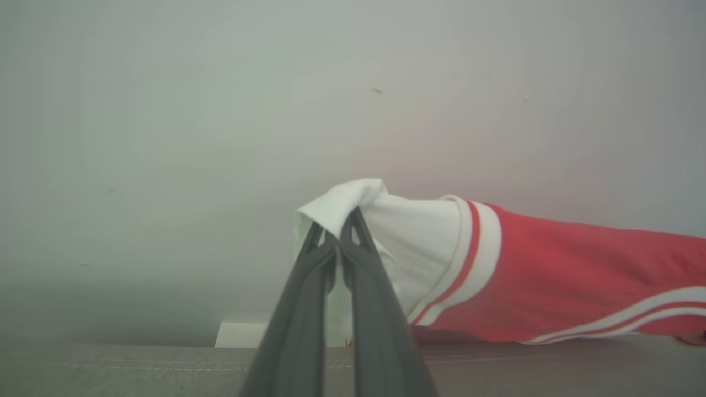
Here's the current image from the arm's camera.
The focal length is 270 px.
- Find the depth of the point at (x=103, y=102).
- 0.197 meters
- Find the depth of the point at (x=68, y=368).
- 0.163 meters
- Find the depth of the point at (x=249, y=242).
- 0.283 meters
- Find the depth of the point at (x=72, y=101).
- 0.196 meters
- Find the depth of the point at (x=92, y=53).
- 0.177 meters
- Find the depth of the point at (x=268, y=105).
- 0.201 meters
